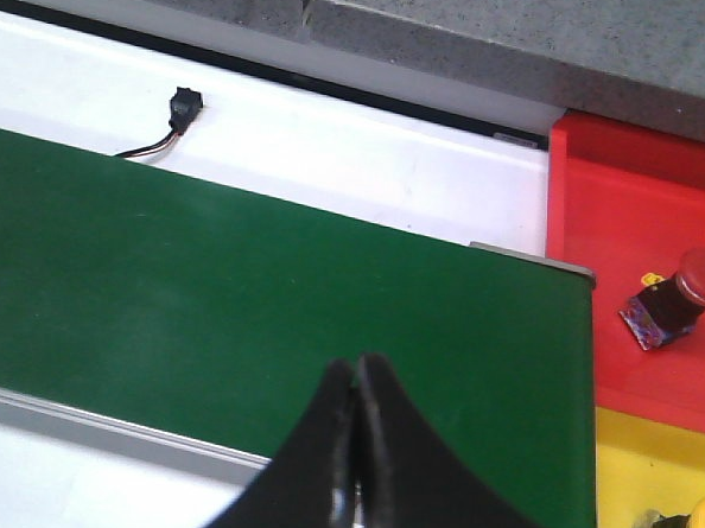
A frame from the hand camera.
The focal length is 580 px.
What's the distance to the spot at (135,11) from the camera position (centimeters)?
48.6 centimeters
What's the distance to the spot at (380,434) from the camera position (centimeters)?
8.4 centimeters
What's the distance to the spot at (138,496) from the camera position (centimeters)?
32.1 centimeters
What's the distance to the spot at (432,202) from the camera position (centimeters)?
45.7 centimeters
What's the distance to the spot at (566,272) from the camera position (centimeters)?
35.1 centimeters
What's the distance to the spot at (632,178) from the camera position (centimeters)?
49.5 centimeters
